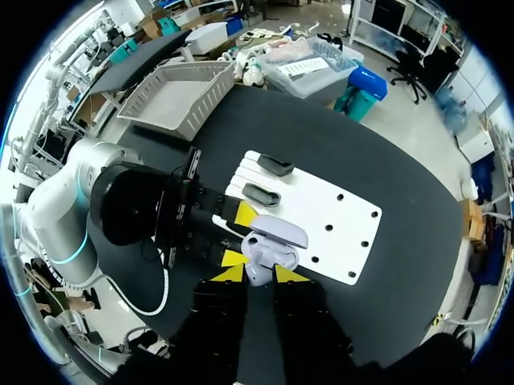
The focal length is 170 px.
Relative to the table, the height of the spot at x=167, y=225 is 17cm.
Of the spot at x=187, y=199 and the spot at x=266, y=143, the spot at x=266, y=143 is lower.
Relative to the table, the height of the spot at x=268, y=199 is 4cm.
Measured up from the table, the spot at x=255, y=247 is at 17cm.
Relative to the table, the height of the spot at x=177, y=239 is 16cm.
